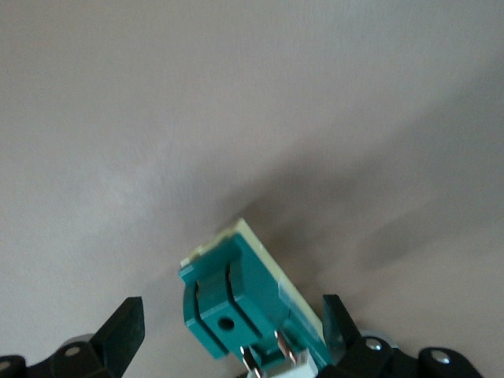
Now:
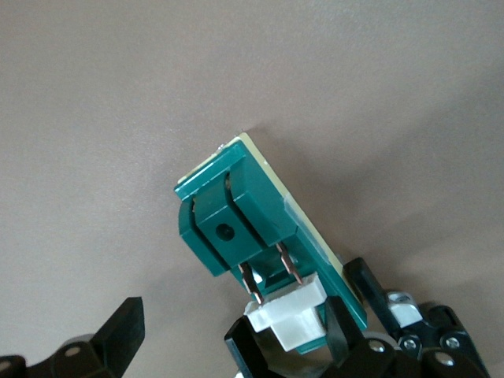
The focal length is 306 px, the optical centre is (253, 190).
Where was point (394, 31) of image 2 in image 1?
[375, 141]
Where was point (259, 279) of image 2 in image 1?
[257, 356]
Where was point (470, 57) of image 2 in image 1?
[440, 165]
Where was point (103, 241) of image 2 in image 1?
[107, 306]
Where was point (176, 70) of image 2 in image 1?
[179, 163]
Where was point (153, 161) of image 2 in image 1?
[156, 239]
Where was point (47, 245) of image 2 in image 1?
[52, 308]
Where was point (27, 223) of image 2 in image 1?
[33, 288]
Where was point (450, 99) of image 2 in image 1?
[424, 198]
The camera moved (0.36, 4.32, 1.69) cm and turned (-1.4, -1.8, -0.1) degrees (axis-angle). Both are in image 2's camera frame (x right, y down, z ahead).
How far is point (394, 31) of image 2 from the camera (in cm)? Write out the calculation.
In image 1: (375, 141)
Lens distortion: small
With the camera's turn undone = (375, 141) rotated by (1.4, 1.8, 0.1) degrees = (387, 133)
Parallax in y = 133 − 31 = 102 px
Pixels from centre = 133 − 190 = -57 px
Depth = (focal length × move down − pixels from centre × move ahead) ÷ parallax = (306 × 4.32 − (-57) × 1.69) ÷ 102 = (1321.92 − (-96.33)) ÷ 102 = 1418.25 ÷ 102 = 13.9 cm
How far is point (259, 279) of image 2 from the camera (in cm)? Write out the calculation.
In image 1: (257, 356)
Lens distortion: small
With the camera's turn undone = (257, 356) rotated by (1.4, 1.8, 0.1) degrees = (266, 347)
Parallax in y = 347 − 279 = 68 px
Pixels from centre = 347 − 190 = 157 px
Depth = (focal length × move down − pixels from centre × move ahead) ÷ parallax = (306 × 4.32 − 157 × 1.69) ÷ 68 = (1321.92 − 265.33) ÷ 68 = 1056.59 ÷ 68 = 15.5 cm
